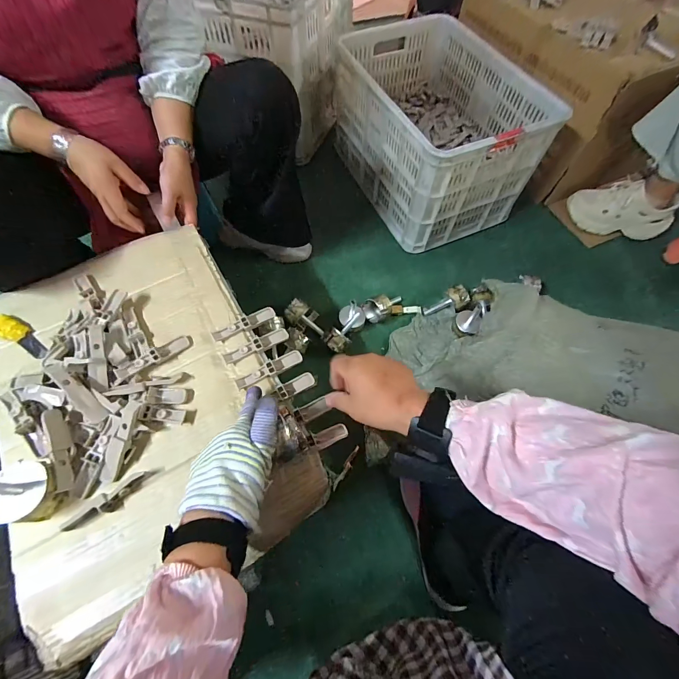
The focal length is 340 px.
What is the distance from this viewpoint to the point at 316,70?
0.94 meters

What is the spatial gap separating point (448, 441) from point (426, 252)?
75.2 centimetres

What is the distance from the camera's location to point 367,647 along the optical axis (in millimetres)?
441

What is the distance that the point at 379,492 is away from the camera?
67.4 cm

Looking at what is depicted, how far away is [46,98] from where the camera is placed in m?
0.51

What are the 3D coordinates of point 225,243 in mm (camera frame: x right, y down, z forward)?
(-309, -261, 903)

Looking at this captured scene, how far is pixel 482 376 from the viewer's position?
67.0 cm

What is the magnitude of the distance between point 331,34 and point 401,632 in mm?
1325

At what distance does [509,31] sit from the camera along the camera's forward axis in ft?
2.96

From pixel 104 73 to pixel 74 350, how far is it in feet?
1.45

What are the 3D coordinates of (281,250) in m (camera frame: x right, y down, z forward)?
(-0.159, -0.242, 0.908)

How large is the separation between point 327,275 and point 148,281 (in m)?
0.44

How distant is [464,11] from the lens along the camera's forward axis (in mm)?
997

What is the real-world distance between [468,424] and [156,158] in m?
0.69

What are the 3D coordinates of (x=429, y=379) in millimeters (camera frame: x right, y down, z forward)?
(189, 83, 725)

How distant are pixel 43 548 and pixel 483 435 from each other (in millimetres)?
487

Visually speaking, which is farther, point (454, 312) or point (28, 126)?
point (454, 312)

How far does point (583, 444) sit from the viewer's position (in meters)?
0.24

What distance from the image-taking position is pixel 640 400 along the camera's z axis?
57.7cm

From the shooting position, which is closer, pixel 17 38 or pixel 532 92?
pixel 17 38

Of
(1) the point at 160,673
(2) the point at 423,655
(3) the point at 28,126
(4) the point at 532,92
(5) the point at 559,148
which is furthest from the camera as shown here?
(5) the point at 559,148

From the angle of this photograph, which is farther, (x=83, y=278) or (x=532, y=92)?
(x=532, y=92)

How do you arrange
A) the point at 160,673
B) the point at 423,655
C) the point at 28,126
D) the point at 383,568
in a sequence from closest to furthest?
the point at 160,673 → the point at 423,655 → the point at 28,126 → the point at 383,568
